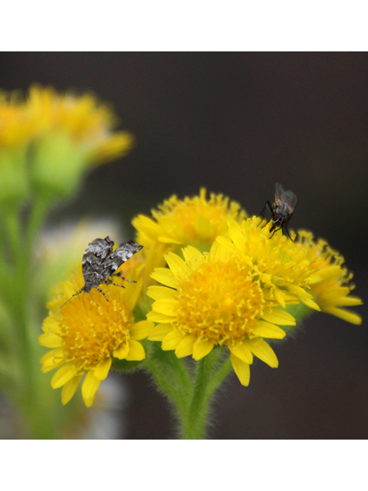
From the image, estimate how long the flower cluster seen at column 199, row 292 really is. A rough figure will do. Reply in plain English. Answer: The longest visible dimension of the flower cluster seen at column 199, row 292 is 4 cm.
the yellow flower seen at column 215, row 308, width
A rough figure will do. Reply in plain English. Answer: The real-world width of the yellow flower seen at column 215, row 308 is close to 2 cm.
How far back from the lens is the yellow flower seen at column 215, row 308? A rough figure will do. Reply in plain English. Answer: Measured from the camera, the yellow flower seen at column 215, row 308 is 10 cm away.
